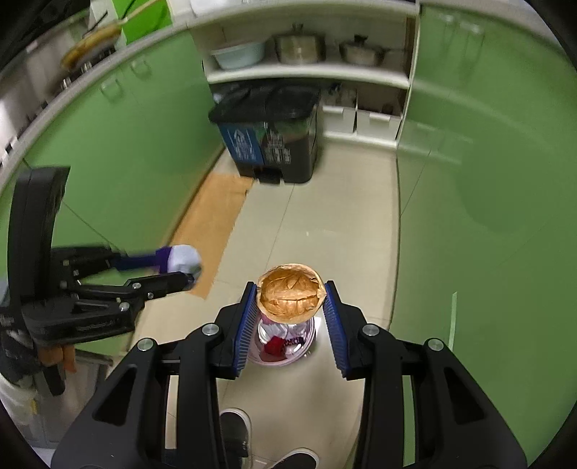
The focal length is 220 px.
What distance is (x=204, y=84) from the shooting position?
834mm

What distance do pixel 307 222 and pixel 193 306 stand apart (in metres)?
0.552

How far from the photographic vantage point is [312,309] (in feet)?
0.366

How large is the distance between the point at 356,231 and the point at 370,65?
0.742 m

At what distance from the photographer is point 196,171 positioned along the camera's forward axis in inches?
39.06

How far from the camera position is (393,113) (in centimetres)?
96.2

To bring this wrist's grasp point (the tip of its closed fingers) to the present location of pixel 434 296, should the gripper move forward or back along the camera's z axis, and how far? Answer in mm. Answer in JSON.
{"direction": "forward", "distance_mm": 226}

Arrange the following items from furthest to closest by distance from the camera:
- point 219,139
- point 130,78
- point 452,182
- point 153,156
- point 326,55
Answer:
1. point 219,139
2. point 326,55
3. point 153,156
4. point 130,78
5. point 452,182

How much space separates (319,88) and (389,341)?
3.111ft

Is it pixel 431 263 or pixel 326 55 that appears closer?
pixel 431 263

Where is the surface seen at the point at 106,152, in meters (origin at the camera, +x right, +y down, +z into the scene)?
(-0.569, -0.252, 0.483)

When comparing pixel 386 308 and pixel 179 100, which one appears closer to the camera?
pixel 386 308

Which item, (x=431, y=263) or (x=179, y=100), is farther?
(x=179, y=100)

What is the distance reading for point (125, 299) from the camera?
11.3 cm

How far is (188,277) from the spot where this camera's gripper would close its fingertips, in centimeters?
9.1

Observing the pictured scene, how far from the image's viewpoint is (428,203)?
1.579 ft

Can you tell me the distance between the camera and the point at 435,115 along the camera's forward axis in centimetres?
42.7

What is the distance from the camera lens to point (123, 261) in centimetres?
16.4

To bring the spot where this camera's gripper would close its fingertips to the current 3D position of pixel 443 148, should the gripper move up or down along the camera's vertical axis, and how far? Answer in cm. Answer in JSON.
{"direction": "up", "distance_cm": 23.0}

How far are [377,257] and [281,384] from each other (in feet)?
1.801

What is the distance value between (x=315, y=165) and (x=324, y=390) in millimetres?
942

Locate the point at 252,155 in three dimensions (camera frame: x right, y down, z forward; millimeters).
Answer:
(-148, -325, 875)

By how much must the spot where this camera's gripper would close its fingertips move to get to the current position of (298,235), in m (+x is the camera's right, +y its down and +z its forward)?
(0.036, -0.031, 0.722)

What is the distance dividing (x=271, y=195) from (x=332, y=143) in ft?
1.382

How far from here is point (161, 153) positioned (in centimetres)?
73.6

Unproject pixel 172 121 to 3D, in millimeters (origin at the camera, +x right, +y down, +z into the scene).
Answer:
(-475, -462, 739)

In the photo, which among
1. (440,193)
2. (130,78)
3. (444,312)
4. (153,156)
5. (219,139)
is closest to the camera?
(444,312)
